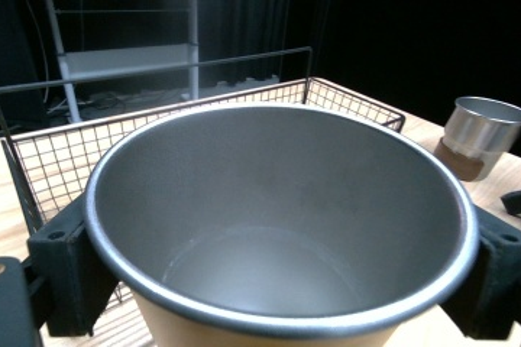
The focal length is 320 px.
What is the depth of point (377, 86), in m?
1.36
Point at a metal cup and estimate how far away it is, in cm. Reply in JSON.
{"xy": [486, 122], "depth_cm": 34.7}
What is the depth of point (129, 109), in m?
1.94
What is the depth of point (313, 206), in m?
0.12
